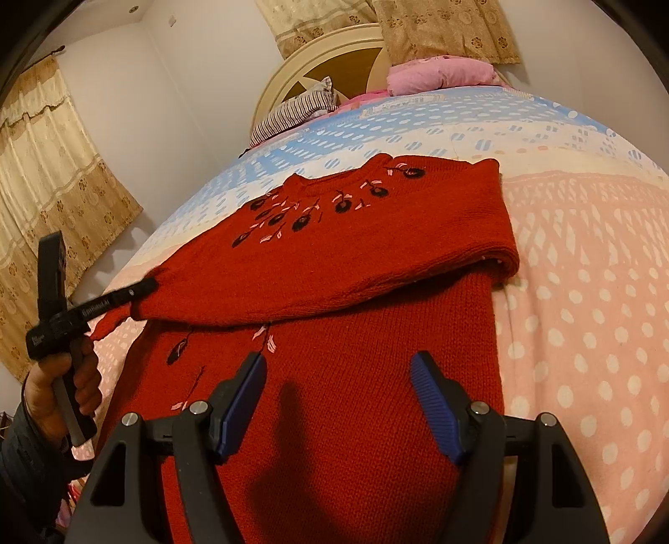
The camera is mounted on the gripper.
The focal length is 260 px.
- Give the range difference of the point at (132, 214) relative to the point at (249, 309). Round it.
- Around 1.1 meters.
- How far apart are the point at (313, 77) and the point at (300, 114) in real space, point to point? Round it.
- Around 0.4 meters.
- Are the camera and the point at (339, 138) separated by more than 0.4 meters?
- Yep.
